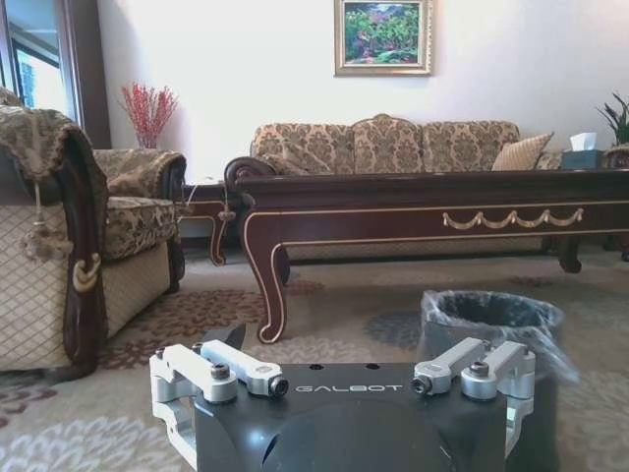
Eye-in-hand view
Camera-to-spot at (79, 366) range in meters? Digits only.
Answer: 0.98
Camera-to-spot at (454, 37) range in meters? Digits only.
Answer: 3.08
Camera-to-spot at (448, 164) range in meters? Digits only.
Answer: 2.83
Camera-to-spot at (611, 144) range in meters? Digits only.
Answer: 3.18
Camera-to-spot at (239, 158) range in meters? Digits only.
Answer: 2.23
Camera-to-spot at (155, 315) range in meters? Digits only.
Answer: 1.48
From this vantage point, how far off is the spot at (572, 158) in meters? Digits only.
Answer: 1.55
